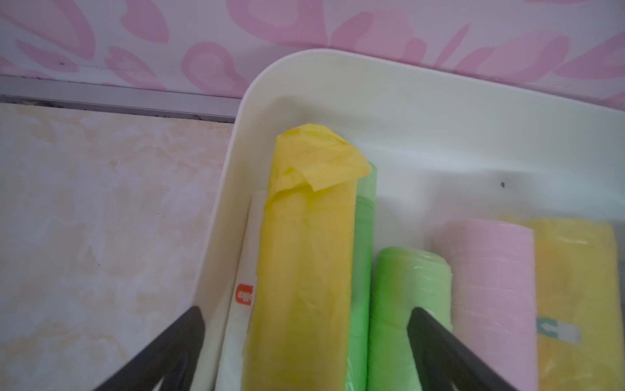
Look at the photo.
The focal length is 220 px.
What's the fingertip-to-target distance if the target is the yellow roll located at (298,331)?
7 mm.
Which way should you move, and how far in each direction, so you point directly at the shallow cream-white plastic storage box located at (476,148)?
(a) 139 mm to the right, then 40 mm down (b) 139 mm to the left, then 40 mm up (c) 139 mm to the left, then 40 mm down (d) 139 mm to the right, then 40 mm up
d
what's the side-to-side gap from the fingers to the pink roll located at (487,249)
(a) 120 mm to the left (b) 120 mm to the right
b
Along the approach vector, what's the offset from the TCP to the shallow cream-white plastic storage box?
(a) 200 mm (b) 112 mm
b
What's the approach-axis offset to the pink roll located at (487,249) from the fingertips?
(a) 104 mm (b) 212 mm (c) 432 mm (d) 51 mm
d
